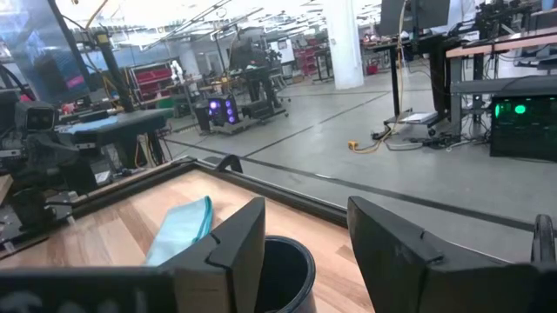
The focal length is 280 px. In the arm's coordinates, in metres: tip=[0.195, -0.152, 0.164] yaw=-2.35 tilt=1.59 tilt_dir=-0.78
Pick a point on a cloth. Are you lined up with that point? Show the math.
Cloth: pixel (188, 218)
Spot straight below the gripper: below the picture
Offset right in the picture ≈ -0.208 m
Offset up in the picture ≈ 0.344 m
Picture right, in the arm's axes = (cos(yaw), sin(yaw)) = (cos(-2.35), sin(-2.35)) = (-0.703, -0.711)
Picture up, in the arm's axes = (-sin(yaw), cos(yaw)) = (0.711, -0.703)
Move = offset right × picture right + offset up × picture up = -0.208 × (-0.703, -0.711) + 0.344 × (0.711, -0.703) = (0.391, -0.094) m
Goal = tip + move = (0.195, -0.152) + (0.391, -0.094) = (0.586, -0.246) m
Distance to move = √(0.391² + (-0.094)²) = 0.402 m
Lined up (within 0.02 m)? 0.402 ≥ 0.02, so no
